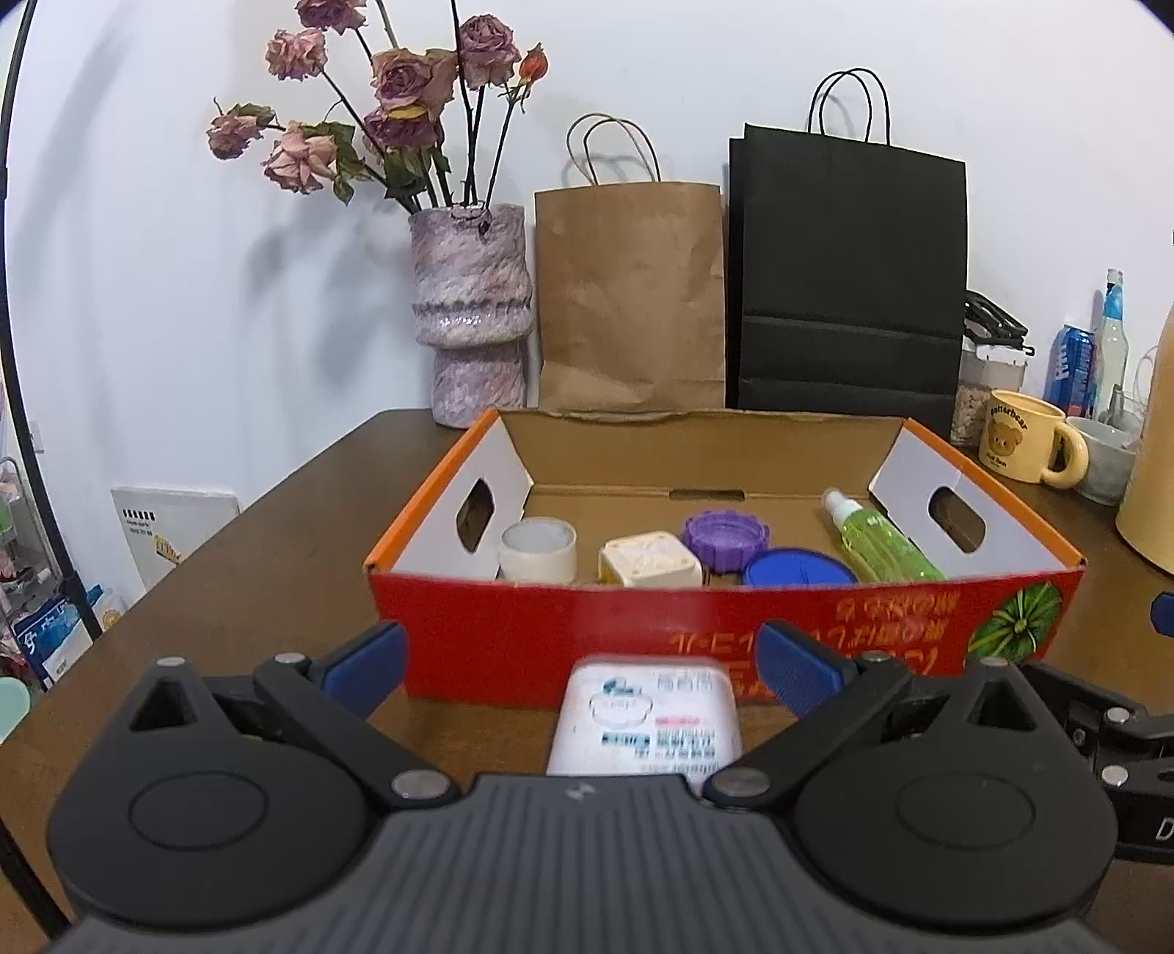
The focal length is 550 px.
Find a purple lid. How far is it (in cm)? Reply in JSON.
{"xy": [725, 538], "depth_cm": 32.2}
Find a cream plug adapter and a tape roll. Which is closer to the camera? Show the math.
Cream plug adapter: at (650, 560), depth ≈ 27.9 cm
Tape roll: at (538, 547), depth ≈ 32.9 cm
Compare the depths: 27.9 < 32.9
Closer to the camera: cream plug adapter
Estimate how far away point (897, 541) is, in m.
0.293
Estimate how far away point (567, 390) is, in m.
0.611
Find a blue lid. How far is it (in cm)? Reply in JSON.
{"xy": [800, 569], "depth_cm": 29.8}
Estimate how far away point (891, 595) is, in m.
0.186
